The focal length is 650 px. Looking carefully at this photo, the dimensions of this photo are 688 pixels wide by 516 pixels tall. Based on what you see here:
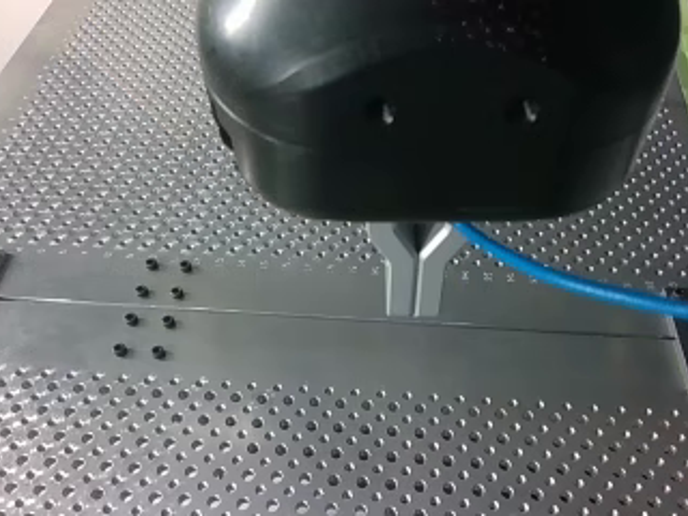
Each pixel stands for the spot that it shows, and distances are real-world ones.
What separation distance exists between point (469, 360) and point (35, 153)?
48.7 cm

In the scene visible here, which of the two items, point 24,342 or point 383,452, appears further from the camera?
point 24,342

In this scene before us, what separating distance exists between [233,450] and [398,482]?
120 mm

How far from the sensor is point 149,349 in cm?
52.3

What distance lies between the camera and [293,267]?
1.901ft

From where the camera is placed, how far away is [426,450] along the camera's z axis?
0.46 metres

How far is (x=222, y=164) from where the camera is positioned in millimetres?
673

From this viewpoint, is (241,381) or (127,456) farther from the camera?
(241,381)

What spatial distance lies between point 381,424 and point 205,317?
17.4 cm

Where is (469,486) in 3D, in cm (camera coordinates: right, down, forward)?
(8.7, 15.8, 44.4)

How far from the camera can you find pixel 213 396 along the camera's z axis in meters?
0.50

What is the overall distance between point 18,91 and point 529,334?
2.031 feet

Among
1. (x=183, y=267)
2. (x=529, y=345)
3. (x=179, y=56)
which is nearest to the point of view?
(x=529, y=345)

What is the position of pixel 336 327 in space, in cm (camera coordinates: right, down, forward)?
(-0.6, 5.8, 53.5)

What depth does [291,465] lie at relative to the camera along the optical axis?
0.46 metres

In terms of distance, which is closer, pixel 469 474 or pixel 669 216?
pixel 469 474

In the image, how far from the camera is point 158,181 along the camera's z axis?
656mm

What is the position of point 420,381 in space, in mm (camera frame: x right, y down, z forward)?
(59, 96, 501)

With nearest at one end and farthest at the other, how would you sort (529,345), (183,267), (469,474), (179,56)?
(469,474)
(529,345)
(183,267)
(179,56)

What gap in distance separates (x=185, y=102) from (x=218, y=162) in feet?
0.37

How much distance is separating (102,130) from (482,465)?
52.1cm

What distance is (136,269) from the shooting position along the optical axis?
22.83 inches

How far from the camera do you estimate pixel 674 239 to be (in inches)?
23.51
